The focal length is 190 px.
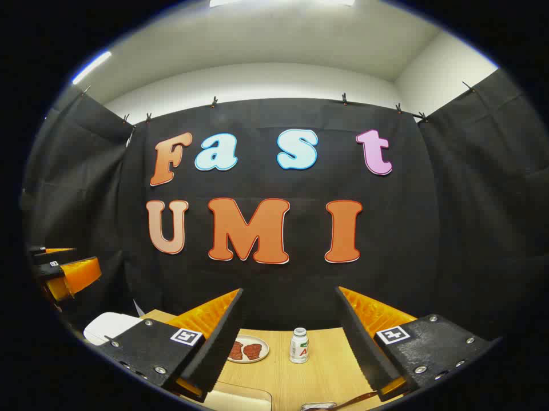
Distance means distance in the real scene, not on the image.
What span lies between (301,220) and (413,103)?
1451 mm

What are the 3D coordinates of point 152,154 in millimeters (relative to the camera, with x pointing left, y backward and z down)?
(686, -822, -320)

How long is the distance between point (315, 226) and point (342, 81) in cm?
127.9

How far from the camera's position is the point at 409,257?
26.51 inches

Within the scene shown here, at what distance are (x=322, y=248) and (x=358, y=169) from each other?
1.455 ft

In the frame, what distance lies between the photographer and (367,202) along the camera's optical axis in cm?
75.1

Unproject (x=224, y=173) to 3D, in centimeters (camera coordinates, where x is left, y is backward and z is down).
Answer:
(22.9, -80.6, -16.7)

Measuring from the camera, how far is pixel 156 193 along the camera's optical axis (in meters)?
0.81

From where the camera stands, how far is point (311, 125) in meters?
0.83

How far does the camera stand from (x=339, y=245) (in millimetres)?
733

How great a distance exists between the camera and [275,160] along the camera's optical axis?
805mm

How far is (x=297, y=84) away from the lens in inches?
40.38

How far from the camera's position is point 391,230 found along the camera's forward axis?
2.352 ft

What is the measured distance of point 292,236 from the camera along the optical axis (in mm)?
752

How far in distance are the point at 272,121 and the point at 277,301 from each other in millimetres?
977

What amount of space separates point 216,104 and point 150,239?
0.92 m

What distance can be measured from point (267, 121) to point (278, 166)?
30.2 cm

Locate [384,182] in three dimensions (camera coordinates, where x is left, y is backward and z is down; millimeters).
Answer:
(-520, -760, -126)
